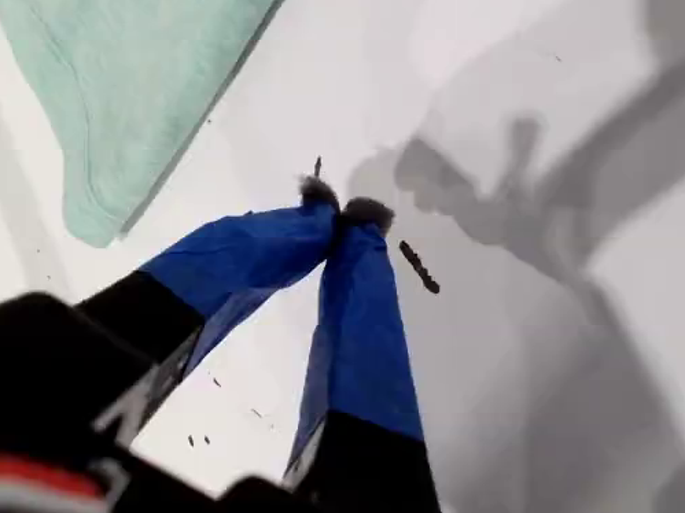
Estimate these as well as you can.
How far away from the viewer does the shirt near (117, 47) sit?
10.1 in

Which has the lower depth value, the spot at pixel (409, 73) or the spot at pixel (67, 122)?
the spot at pixel (409, 73)

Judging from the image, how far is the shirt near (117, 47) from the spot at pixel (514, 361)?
7.3 in

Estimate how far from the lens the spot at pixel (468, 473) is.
7.6 in

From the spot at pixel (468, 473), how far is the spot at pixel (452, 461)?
0.2 in

